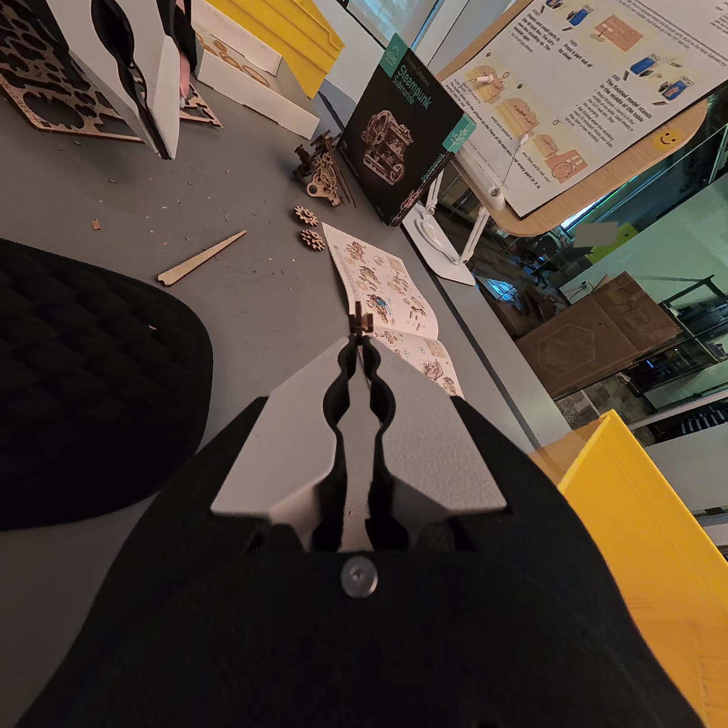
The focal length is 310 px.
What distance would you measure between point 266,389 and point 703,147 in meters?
7.221

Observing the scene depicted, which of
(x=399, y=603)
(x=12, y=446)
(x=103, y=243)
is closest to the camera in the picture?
(x=399, y=603)

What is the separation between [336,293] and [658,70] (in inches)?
18.32

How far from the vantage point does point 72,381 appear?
0.132 meters

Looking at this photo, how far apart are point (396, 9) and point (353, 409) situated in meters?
3.741

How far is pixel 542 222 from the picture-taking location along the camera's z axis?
0.403 m

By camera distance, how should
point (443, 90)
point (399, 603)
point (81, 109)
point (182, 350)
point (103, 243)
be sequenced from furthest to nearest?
point (443, 90)
point (81, 109)
point (103, 243)
point (182, 350)
point (399, 603)

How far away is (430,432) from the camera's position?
8.3cm

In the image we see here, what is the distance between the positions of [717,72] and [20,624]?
2.255ft

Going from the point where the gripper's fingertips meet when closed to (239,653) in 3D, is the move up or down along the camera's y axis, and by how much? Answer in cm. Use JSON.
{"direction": "down", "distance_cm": 5.3}

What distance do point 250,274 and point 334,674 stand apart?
261mm

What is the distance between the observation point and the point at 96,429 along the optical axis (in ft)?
0.420

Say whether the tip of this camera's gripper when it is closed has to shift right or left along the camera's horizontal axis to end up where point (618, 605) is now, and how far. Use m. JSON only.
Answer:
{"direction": "right", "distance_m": 0.043}

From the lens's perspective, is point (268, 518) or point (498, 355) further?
point (498, 355)

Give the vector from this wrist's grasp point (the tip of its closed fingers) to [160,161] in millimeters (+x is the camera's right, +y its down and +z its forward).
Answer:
(-173, -161, 109)

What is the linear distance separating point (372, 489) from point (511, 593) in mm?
173

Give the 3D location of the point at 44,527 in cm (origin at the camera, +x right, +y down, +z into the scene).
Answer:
(-12.3, 6.3, 11.8)

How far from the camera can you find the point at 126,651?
1.67 inches

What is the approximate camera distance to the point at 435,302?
1.505 ft

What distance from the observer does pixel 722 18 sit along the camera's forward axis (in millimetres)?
344

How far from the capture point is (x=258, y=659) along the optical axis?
0.042m

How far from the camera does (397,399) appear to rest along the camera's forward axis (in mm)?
95

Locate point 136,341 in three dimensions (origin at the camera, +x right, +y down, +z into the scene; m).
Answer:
(-0.116, -0.012, 0.156)

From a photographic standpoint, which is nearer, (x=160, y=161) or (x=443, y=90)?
(x=160, y=161)

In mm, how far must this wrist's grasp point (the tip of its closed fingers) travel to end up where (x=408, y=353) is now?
183

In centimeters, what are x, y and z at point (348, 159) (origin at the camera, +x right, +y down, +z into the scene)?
(-2.7, -35.5, 53.1)
